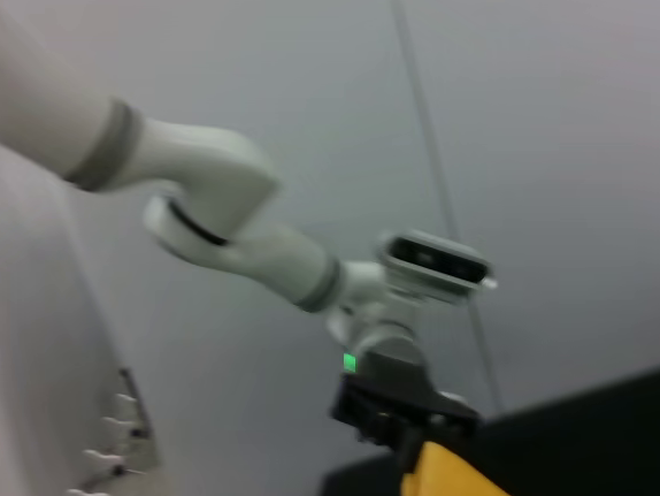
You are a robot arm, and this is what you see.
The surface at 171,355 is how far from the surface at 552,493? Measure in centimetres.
42.7
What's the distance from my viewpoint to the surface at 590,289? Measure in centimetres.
81.4
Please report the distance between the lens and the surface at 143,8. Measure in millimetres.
736
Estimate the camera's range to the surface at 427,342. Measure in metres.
0.814
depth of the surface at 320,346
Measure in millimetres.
806
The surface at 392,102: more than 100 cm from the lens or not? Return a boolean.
false
